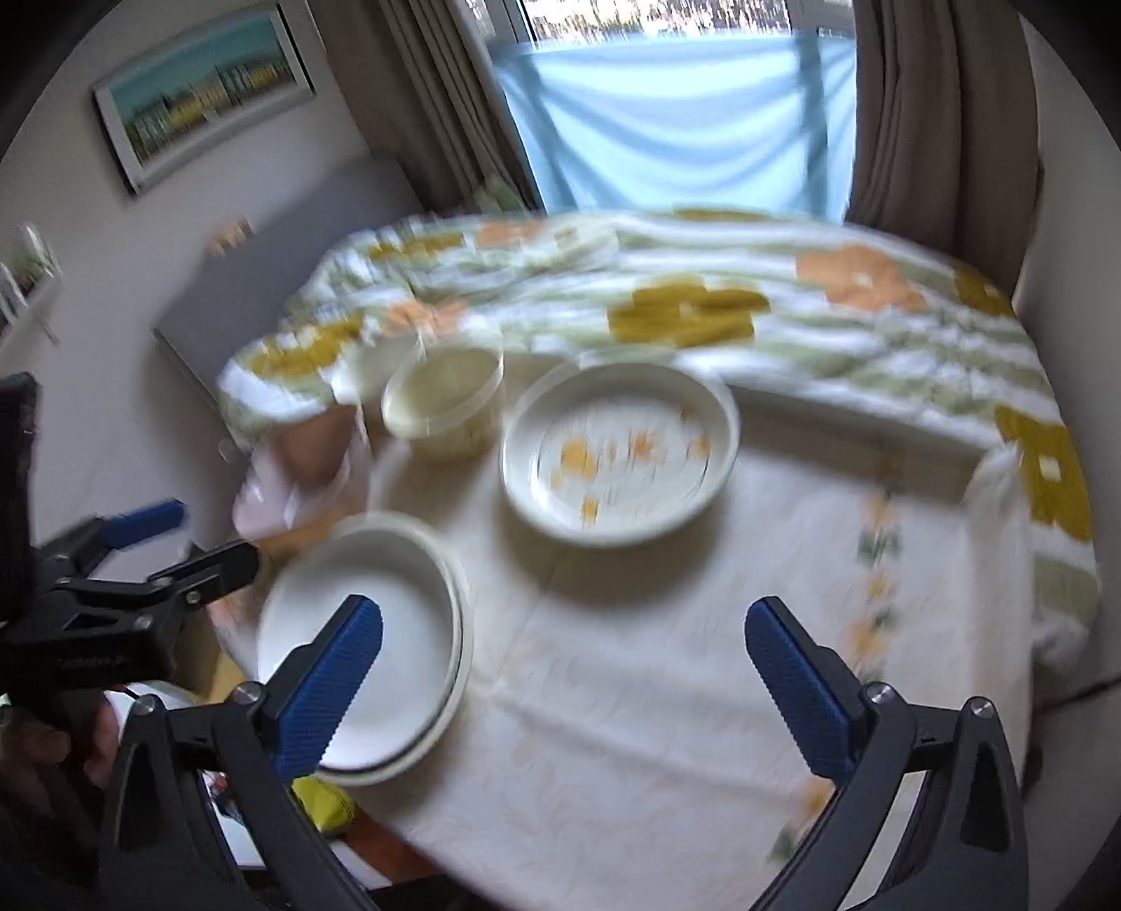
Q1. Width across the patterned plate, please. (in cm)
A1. The real width of the patterned plate is roughly 17.1cm.

